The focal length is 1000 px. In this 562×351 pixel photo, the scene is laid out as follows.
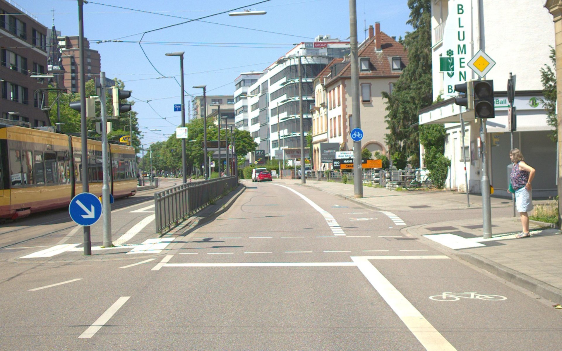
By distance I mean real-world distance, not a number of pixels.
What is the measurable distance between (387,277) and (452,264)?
2082 millimetres

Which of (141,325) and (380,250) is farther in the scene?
(380,250)

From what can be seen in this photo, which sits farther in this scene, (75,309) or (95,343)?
(75,309)

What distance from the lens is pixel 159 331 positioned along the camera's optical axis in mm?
9634

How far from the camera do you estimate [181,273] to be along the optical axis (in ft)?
48.8

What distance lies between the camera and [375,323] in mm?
10273

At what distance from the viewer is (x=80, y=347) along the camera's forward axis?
878 centimetres

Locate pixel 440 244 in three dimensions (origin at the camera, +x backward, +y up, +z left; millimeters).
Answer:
(-20267, -1448, -3252)

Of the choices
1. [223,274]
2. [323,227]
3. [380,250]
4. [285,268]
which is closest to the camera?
[223,274]

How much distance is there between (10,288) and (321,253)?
6.48m

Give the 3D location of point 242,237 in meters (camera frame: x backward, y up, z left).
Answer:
(-22.21, -1.44, 0.82)

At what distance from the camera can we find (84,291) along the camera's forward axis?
509 inches

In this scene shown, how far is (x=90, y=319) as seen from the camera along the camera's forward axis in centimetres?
1051

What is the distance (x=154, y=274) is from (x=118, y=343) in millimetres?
5794

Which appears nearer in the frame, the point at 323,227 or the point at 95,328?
the point at 95,328

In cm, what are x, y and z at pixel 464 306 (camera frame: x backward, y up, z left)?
(-1146, -153, -212)

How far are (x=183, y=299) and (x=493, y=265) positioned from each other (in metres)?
5.19

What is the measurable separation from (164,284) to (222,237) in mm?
8773

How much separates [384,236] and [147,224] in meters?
6.69

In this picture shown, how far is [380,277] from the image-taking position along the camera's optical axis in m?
14.5

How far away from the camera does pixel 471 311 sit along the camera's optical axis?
434 inches

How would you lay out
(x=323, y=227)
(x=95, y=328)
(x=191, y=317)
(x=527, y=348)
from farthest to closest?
(x=323, y=227)
(x=191, y=317)
(x=95, y=328)
(x=527, y=348)

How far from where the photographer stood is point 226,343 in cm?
907
